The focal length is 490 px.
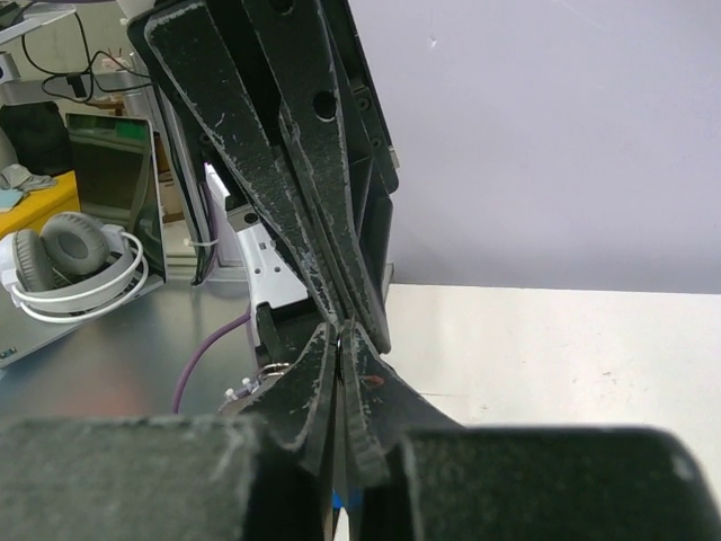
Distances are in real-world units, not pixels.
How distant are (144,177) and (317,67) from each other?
2.101ft

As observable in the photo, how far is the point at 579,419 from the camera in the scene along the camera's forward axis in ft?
1.560

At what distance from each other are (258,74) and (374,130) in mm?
54

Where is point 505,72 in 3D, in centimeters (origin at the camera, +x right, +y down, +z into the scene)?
(17.2, -23.6, 58.6)

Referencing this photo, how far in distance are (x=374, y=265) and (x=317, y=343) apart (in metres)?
0.067

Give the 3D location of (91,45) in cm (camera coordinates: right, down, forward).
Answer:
(-33.4, -27.9, 59.1)

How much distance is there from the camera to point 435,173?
2.204ft

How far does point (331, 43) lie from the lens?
0.522ft

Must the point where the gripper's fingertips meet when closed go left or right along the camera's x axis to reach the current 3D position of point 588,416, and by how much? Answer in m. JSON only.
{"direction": "right", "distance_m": 0.228}

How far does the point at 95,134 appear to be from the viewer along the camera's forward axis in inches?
28.67

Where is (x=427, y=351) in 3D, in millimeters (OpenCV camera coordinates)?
(78, 95, 575)

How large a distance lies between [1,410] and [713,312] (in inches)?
33.42

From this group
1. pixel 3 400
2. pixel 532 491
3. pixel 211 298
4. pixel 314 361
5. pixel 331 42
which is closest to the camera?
pixel 532 491

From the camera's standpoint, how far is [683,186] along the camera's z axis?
62.6cm

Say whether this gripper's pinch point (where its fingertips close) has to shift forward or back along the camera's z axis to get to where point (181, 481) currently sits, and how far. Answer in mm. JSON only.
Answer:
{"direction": "back", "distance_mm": 119}

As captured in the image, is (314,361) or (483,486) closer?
(483,486)

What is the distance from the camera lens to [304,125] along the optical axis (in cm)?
15.1

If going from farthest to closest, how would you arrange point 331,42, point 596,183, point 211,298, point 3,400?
point 211,298 > point 596,183 > point 3,400 > point 331,42

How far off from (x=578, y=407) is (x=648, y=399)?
70mm

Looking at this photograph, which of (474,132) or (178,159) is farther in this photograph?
(178,159)

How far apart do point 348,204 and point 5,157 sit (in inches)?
118.65

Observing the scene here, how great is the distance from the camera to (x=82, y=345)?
62.9cm

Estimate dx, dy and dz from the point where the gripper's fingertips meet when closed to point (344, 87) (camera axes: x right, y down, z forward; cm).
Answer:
(0.0, -8.4, 2.3)

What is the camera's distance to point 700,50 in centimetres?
54.0

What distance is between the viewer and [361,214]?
0.582 ft

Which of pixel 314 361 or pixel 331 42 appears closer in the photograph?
pixel 314 361

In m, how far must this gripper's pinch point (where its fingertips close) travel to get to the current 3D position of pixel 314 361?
0.042
